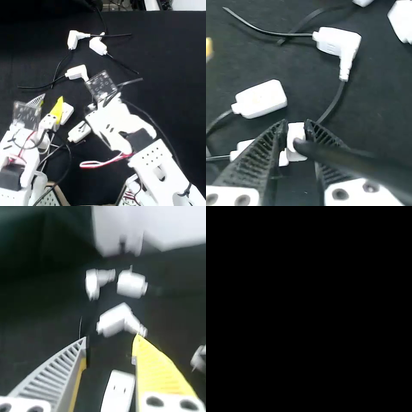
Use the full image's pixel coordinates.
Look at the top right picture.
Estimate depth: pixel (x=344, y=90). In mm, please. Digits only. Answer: 242
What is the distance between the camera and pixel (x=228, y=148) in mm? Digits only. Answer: 215
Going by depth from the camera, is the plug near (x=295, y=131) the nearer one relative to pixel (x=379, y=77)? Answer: yes
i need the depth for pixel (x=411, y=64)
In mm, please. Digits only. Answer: 257
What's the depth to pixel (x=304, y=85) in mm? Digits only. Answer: 242
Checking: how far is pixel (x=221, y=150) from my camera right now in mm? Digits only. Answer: 214
